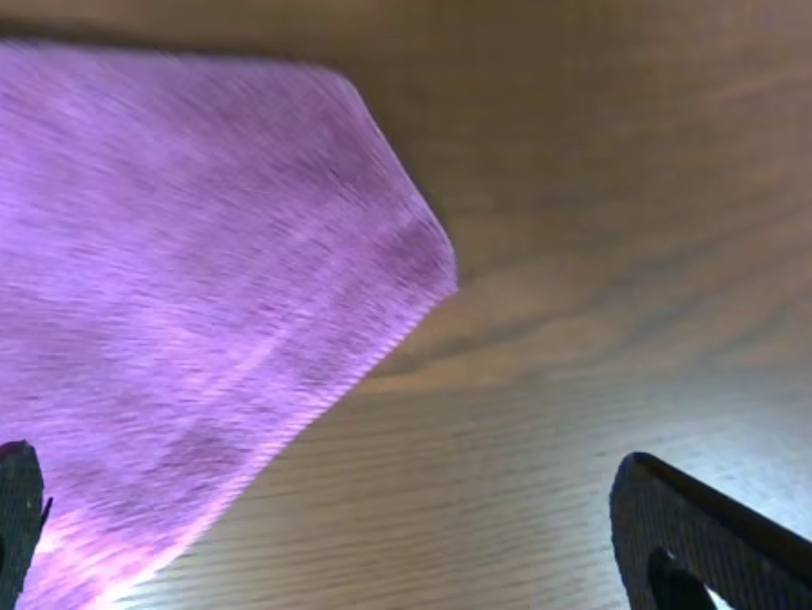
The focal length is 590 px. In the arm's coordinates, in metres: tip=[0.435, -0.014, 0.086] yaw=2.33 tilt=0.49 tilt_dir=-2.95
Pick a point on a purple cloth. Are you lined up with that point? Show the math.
Purple cloth: at (100, 250)
Spot straight below the gripper: (244, 389)
Error right in the picture ≈ -0.041 m
Error up in the picture ≈ 0.041 m
Picture right, in the arm's axes = (cos(yaw), sin(yaw)) = (cos(2.33), sin(2.33)) = (-0.688, 0.725)
Picture up, in the arm's axes = (-sin(yaw), cos(yaw)) = (-0.725, -0.688)
Move = error right × picture right + error up × picture up = -0.041 × (-0.688, 0.725) + 0.041 × (-0.725, -0.688) = (-0.002, -0.058) m
New position = tip + move = (0.435, -0.014) + (-0.002, -0.058) = (0.433, -0.072) m
Distance to move = √((-0.002)² + (-0.058)²) = 0.058 m
Lined up (within 0.02 m)? 0.058 ≥ 0.02, so no
